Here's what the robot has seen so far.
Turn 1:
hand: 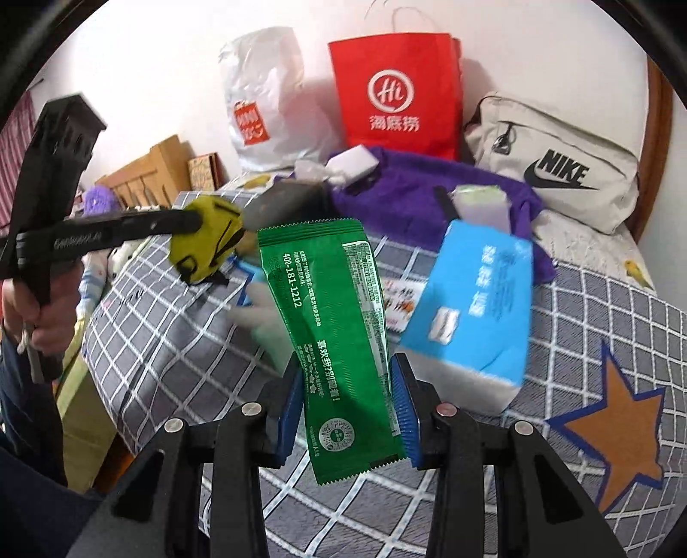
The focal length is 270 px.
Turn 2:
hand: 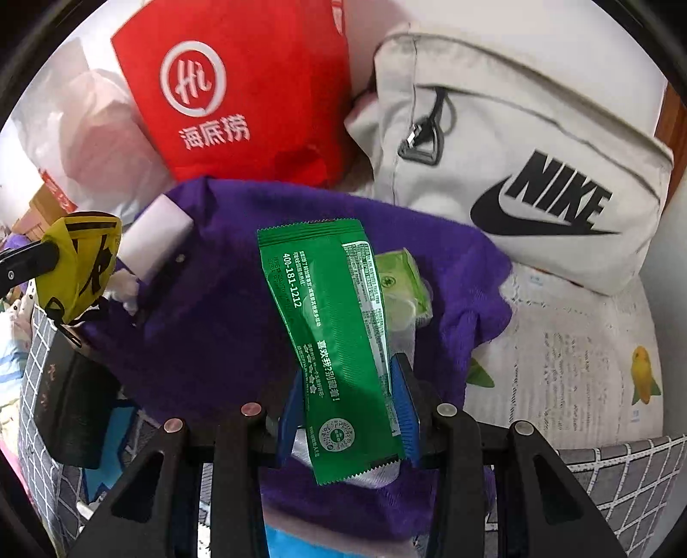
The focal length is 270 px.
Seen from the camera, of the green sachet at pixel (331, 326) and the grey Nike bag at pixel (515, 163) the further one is the grey Nike bag.
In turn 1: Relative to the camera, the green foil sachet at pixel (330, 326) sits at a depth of 114 mm.
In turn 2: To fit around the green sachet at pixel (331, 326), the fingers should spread 41 mm.
